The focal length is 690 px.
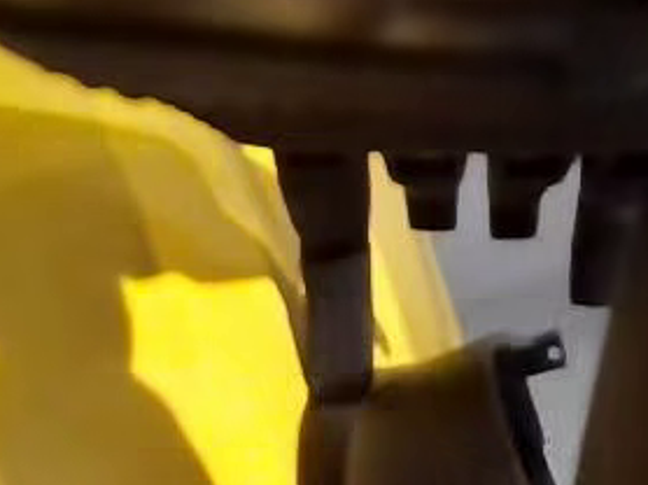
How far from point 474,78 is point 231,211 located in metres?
0.096

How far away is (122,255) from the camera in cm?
11.0

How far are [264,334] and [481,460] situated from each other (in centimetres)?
4.8

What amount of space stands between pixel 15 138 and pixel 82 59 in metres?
0.046

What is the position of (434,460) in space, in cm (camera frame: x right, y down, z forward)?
(2.0, 4.0, 12.2)

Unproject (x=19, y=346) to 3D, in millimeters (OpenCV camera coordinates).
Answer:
(-34, 12, 88)

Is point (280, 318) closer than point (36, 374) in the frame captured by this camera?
No

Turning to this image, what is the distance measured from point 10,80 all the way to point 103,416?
0.154 feet

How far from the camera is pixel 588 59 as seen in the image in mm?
49

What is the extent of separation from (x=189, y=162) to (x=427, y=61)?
0.295 ft

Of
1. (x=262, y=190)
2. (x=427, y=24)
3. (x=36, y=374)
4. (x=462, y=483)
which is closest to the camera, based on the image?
(x=427, y=24)

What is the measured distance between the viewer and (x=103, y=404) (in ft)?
0.311

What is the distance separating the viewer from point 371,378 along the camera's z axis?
14.2cm

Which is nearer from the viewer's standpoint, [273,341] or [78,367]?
[78,367]

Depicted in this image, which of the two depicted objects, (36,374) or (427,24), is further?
(36,374)

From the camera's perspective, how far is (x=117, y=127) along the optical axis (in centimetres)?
12.2

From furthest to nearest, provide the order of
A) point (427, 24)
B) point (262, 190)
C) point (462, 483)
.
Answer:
1. point (262, 190)
2. point (462, 483)
3. point (427, 24)

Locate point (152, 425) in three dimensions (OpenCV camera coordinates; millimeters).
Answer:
(-23, 26, 101)

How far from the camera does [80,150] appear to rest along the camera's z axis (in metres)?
0.112

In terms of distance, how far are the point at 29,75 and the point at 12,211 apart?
23 mm

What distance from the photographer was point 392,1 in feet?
0.157

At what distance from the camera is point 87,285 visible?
0.331ft

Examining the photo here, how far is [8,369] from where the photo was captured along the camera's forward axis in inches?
3.37
